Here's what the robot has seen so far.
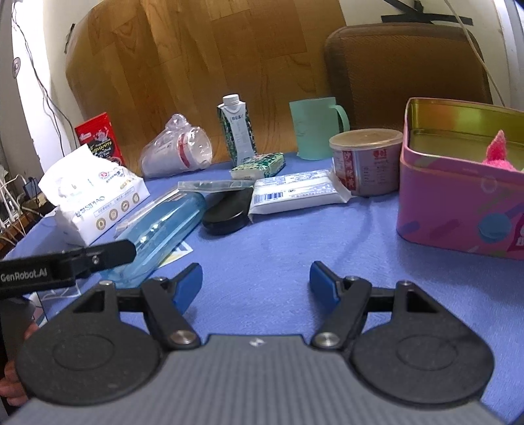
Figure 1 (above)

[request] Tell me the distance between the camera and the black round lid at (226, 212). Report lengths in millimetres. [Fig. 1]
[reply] Around 235 mm.
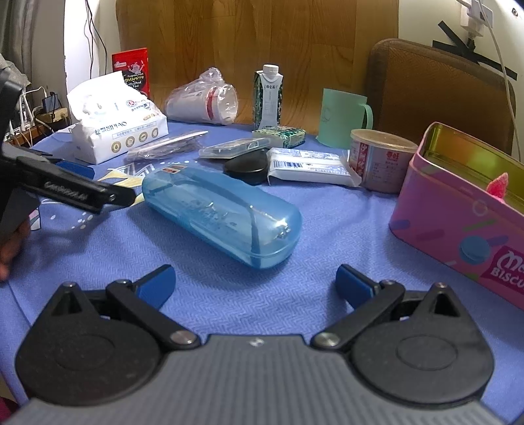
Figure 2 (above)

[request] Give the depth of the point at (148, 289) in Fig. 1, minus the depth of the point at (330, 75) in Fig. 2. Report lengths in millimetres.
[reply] -335 mm.
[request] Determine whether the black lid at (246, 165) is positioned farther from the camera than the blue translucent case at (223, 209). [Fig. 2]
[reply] Yep.
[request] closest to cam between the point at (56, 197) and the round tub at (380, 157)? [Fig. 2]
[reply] The point at (56, 197).
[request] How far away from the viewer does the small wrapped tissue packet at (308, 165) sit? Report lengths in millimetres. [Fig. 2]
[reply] Around 248 mm.
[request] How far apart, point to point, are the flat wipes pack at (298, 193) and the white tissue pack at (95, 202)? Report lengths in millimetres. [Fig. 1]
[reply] Around 274 mm.
